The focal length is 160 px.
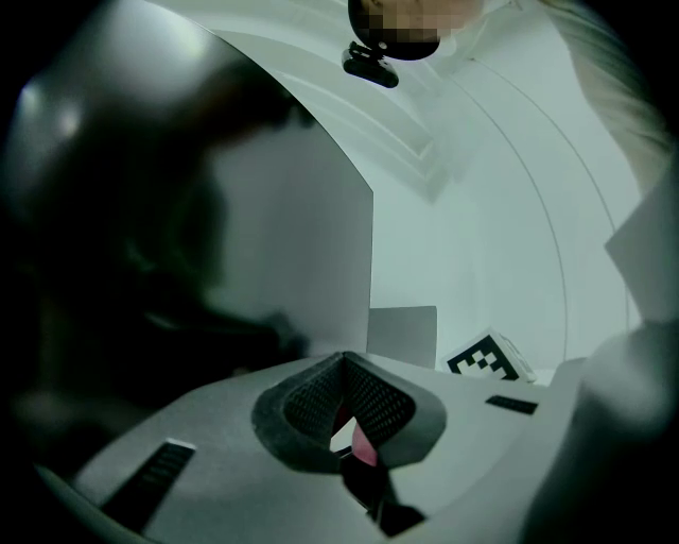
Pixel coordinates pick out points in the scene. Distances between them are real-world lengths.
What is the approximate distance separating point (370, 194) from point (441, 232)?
2.194 feet

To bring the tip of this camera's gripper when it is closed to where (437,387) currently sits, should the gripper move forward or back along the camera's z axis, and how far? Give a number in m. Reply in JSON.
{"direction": "back", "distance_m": 0.055}

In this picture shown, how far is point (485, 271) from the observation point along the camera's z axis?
0.573 metres

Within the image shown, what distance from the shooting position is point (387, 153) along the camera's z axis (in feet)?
1.945

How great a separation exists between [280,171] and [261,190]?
0.083ft

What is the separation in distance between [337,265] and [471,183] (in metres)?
0.941

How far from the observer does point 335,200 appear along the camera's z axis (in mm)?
163

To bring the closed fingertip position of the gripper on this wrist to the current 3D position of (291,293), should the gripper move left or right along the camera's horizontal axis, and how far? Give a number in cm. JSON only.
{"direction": "left", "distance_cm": 4.4}

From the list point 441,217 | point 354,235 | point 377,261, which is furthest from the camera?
point 441,217

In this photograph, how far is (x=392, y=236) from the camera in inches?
20.00

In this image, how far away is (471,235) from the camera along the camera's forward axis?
634 millimetres

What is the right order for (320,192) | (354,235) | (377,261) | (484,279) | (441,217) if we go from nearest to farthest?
(320,192), (354,235), (377,261), (484,279), (441,217)

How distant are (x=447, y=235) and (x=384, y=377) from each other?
84.3 cm

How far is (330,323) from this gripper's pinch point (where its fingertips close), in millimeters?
48

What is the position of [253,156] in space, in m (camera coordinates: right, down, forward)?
(-0.058, -0.076, 0.084)

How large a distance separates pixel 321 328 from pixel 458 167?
105.7 centimetres

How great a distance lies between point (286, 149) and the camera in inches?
4.18

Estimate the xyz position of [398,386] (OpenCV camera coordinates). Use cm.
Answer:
(2.6, 5.1, 6.2)

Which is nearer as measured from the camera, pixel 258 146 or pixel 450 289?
pixel 258 146

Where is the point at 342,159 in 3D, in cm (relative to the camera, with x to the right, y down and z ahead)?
(0.2, -13.9, 17.4)

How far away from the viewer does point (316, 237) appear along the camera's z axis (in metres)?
0.138

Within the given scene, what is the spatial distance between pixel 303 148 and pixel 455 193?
89.6cm

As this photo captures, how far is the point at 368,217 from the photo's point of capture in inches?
9.30

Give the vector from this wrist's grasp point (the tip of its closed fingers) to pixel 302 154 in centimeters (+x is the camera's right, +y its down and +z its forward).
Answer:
(-4.1, -15.8, 1.1)

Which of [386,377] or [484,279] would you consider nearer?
[386,377]

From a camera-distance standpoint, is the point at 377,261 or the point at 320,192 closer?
the point at 320,192

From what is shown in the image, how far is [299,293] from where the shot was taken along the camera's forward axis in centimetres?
12.2
